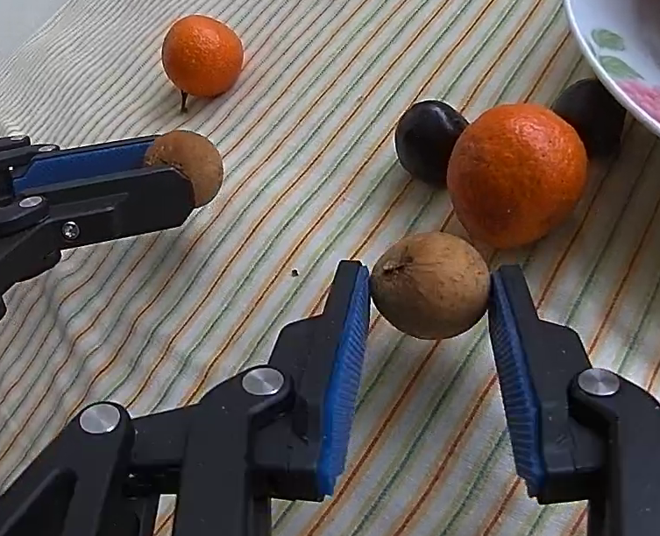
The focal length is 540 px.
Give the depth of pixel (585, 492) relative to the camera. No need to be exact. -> 7 cm
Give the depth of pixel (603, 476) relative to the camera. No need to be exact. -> 6 cm
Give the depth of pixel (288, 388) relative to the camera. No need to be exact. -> 8 cm
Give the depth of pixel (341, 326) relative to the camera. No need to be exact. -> 10 cm
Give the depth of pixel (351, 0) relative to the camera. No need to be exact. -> 22 cm
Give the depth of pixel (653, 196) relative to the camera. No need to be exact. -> 13 cm
